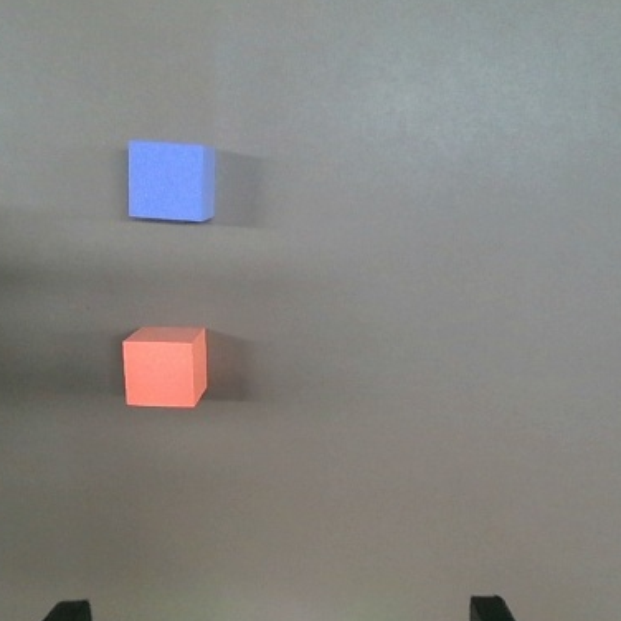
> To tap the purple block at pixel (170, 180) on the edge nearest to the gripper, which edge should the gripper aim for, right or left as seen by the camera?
right
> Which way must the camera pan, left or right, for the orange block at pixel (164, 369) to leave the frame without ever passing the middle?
right
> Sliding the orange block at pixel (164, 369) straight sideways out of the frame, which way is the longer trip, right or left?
right
